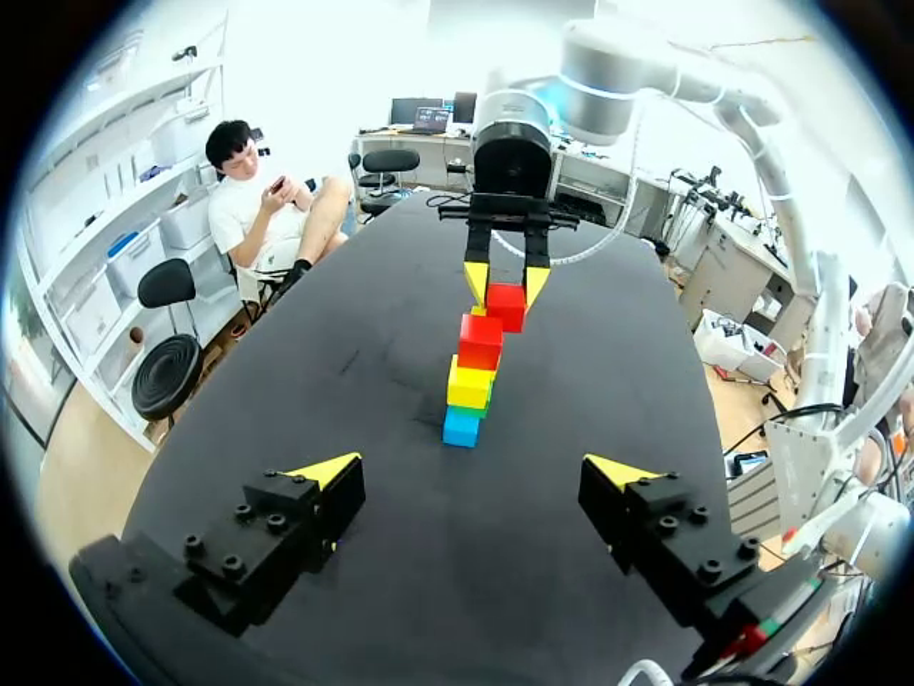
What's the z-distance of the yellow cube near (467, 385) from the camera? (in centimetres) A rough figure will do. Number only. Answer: 22
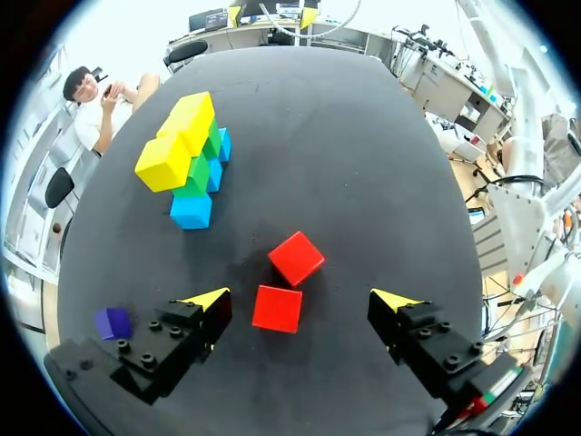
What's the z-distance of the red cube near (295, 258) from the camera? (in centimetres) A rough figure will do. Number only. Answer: 14
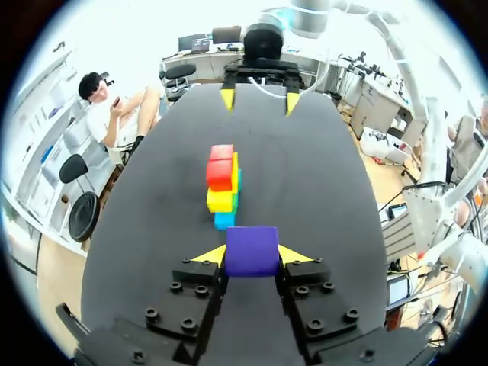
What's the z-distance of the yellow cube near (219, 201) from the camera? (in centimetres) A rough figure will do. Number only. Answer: 21
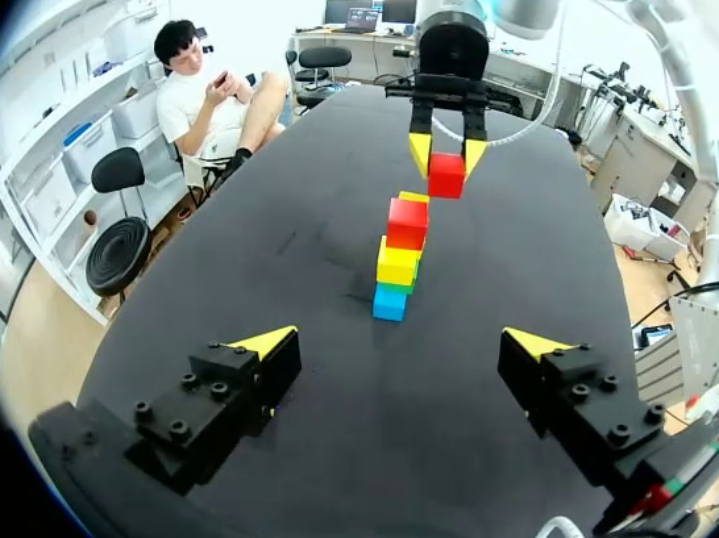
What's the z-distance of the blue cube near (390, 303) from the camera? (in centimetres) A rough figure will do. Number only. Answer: 26
